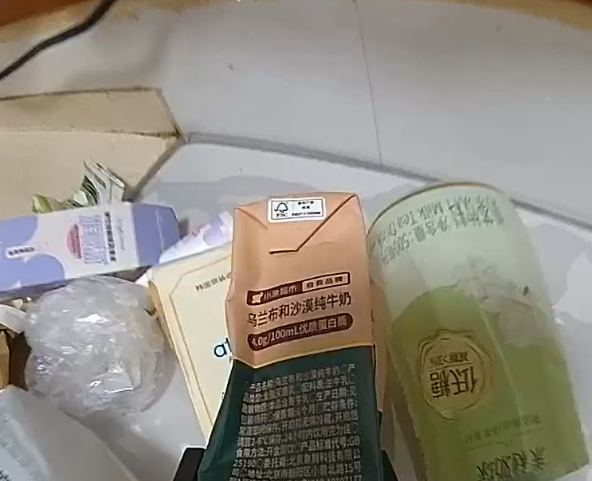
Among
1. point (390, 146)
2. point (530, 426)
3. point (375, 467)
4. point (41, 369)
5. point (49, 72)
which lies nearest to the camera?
point (375, 467)

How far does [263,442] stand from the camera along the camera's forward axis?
0.093 m

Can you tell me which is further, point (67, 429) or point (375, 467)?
point (67, 429)

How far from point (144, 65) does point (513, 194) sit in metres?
0.232

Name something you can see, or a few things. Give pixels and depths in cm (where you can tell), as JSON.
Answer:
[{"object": "green cup", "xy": [476, 356], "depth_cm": 13.4}, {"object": "purple-white carton", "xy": [70, 244], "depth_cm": 21.8}, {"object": "clear plastic wad", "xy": [92, 349]}]

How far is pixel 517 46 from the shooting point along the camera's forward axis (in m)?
0.179

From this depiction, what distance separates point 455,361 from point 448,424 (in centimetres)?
1.9

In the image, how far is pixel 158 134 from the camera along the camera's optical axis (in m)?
0.348

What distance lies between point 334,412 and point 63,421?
0.456 ft

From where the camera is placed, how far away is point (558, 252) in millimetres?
218

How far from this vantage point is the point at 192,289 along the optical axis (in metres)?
0.183

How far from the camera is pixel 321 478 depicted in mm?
87

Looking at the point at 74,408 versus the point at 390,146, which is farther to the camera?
the point at 390,146

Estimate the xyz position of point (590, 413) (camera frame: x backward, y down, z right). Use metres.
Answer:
(-0.168, 0.065, 0.124)

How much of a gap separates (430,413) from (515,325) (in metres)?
0.037

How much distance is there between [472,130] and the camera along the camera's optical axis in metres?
0.224

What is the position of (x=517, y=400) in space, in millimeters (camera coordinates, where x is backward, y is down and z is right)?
(-125, 43, 64)

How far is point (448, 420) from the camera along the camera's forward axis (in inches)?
5.18
